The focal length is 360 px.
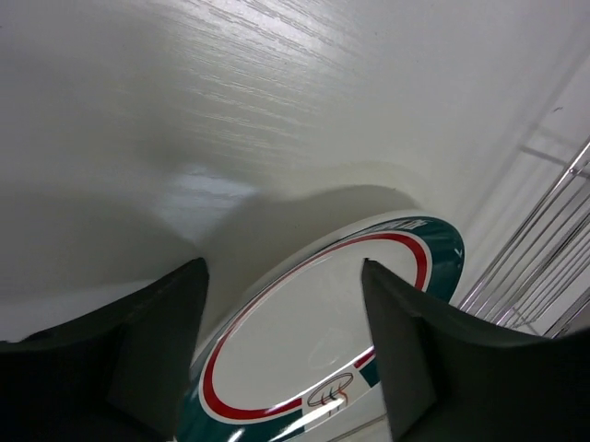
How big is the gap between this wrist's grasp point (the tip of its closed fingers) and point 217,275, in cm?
2.9

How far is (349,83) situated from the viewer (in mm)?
131

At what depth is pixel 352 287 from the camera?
0.210m

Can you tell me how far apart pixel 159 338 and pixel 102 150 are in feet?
0.180

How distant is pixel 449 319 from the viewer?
0.269 feet

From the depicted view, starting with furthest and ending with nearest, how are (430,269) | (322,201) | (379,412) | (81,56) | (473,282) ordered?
1. (379,412)
2. (473,282)
3. (430,269)
4. (322,201)
5. (81,56)

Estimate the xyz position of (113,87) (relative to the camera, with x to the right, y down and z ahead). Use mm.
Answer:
(-49, -35, 94)

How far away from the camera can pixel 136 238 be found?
0.124 m

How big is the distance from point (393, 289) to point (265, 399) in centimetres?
17.0

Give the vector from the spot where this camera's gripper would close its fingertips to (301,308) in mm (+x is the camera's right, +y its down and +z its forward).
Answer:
(9, 29, 47)

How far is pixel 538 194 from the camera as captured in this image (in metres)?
0.286

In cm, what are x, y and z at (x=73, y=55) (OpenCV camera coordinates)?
(-5.4, -4.0, 8.6)

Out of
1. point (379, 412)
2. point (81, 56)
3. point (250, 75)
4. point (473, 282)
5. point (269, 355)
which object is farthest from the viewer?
point (379, 412)

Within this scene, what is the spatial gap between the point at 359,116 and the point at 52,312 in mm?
133

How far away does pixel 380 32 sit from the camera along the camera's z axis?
0.411ft

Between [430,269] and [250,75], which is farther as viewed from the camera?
[430,269]

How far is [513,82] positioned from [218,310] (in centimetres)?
18.5

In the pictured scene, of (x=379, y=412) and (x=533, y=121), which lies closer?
(x=533, y=121)

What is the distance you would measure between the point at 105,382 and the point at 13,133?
6.6 centimetres

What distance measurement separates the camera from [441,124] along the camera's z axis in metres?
0.172

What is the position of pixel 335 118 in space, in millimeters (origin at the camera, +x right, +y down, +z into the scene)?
(14, -39, 138)

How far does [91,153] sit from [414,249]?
6.68 inches

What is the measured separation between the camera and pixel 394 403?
0.099 meters

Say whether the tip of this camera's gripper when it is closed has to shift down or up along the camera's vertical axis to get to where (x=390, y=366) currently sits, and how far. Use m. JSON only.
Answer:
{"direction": "down", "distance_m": 0.023}

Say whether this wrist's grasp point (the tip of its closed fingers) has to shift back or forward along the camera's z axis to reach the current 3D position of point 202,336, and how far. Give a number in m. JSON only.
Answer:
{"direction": "forward", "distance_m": 0.019}

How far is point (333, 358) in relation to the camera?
25.6 cm

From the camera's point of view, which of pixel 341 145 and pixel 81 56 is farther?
pixel 341 145
